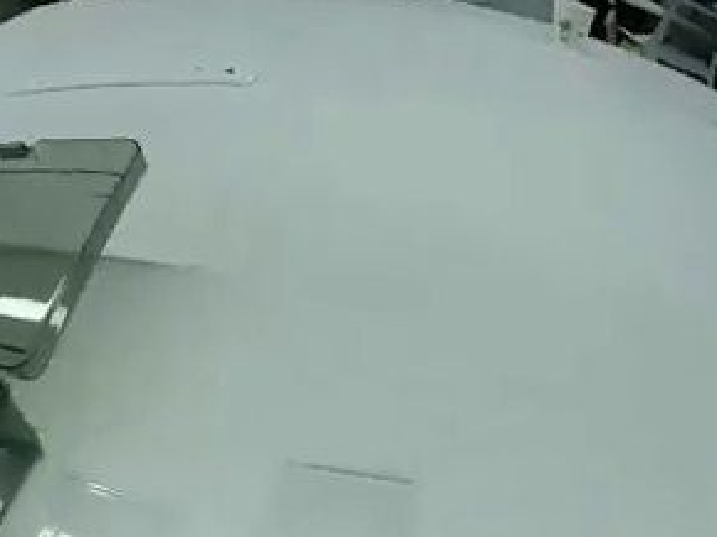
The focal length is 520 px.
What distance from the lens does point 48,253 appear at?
0.628ft

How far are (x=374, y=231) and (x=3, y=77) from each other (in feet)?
1.93

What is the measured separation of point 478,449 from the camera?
196 mm

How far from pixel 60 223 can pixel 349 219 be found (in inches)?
6.32

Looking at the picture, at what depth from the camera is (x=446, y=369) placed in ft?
0.74

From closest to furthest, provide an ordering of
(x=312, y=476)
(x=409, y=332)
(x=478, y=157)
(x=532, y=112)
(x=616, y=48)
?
(x=312, y=476)
(x=409, y=332)
(x=478, y=157)
(x=532, y=112)
(x=616, y=48)

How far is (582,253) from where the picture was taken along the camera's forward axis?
0.31m

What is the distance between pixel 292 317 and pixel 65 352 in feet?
0.36

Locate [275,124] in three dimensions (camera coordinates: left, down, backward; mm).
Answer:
(59, -114, -399)

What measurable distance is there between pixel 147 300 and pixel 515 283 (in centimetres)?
19.2

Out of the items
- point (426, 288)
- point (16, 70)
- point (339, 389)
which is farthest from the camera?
point (16, 70)

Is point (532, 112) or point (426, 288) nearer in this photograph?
point (426, 288)

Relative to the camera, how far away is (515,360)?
235 mm

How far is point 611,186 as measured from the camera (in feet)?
1.29

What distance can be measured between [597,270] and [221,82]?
0.37m

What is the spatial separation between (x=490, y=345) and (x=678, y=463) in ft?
0.36

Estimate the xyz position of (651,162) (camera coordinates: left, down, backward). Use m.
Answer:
(-0.295, -0.121, -0.458)

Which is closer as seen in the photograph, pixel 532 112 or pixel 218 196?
pixel 218 196

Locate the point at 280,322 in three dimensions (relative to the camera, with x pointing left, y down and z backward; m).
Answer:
(0.036, 0.025, -0.237)

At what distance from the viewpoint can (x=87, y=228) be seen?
197 millimetres

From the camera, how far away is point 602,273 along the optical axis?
0.976 feet

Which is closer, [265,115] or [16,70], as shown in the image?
[265,115]

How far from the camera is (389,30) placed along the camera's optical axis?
67.6cm
